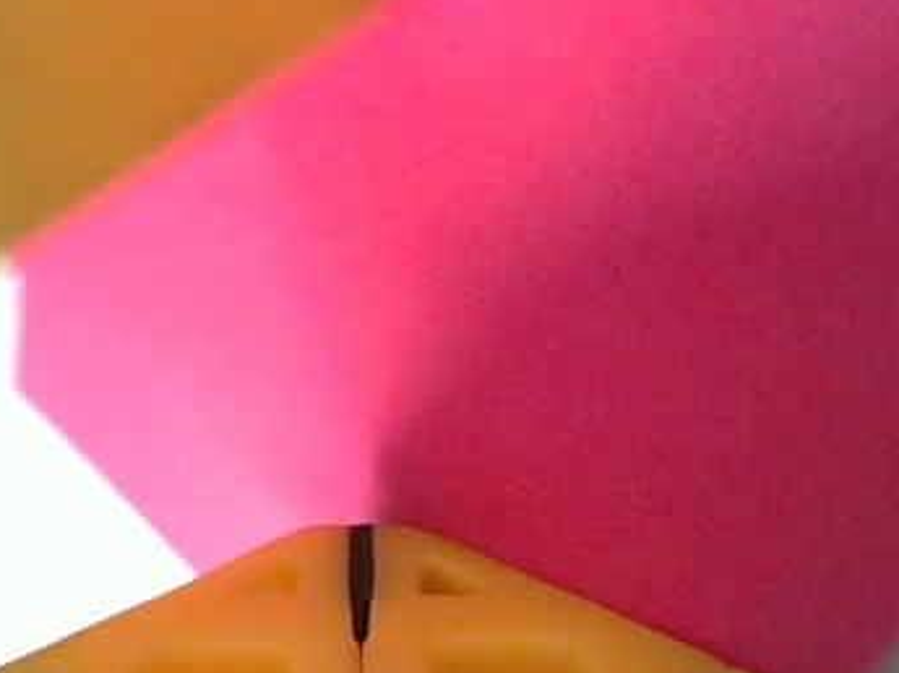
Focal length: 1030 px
**Question:** Determine whether the paper at 751,209 is within 100 mm of the end-effector fingertips. Answer yes or no.
**Answer:** yes

